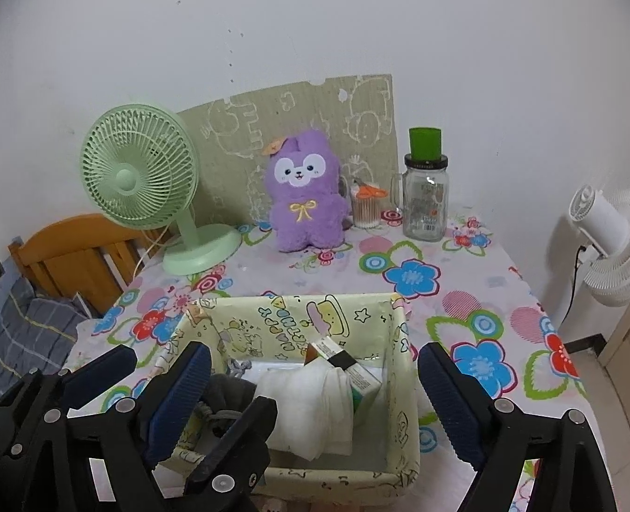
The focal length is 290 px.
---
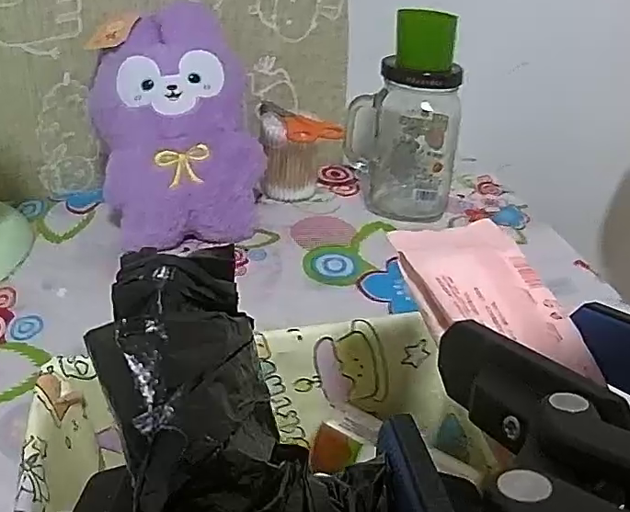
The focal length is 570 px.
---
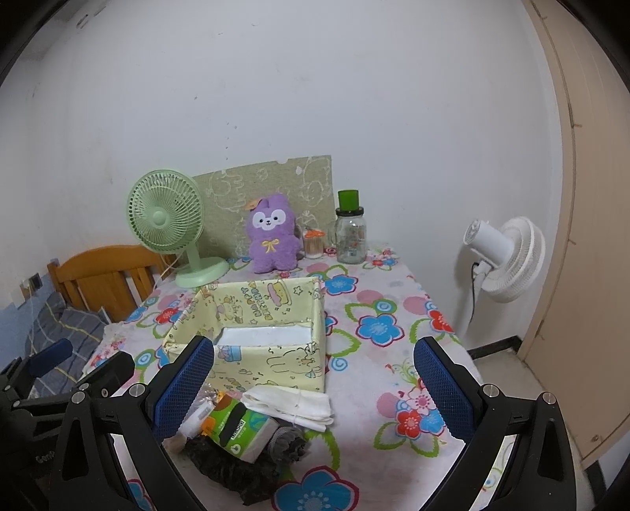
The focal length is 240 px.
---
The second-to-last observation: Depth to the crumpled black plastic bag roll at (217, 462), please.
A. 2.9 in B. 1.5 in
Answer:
A
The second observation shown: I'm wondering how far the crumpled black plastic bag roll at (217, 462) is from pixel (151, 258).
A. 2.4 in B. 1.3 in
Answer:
B
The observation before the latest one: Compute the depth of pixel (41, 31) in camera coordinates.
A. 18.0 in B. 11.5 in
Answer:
A
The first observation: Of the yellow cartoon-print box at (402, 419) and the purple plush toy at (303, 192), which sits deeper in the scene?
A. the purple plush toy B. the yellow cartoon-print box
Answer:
A
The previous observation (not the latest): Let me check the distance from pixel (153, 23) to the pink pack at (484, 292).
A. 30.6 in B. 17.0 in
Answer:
B
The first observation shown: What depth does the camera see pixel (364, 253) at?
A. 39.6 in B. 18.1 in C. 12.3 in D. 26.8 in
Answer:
B
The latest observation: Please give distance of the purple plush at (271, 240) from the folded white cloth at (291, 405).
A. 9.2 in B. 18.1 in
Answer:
B
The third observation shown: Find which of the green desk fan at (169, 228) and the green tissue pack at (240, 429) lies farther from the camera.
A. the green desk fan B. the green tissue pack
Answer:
A
